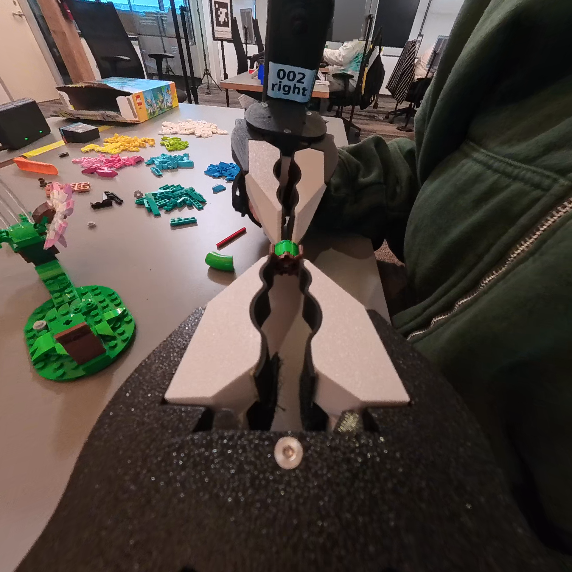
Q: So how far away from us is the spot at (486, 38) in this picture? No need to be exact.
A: The camera is 15 cm from the spot at (486, 38).
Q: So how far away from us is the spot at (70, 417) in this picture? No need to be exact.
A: The camera is 15 cm from the spot at (70, 417).
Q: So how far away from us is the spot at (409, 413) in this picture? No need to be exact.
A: The camera is 6 cm from the spot at (409, 413).
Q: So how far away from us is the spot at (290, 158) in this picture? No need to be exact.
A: The camera is 22 cm from the spot at (290, 158).
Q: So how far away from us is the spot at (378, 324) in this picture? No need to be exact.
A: The camera is 9 cm from the spot at (378, 324).
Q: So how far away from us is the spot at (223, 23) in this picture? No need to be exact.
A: The camera is 216 cm from the spot at (223, 23).
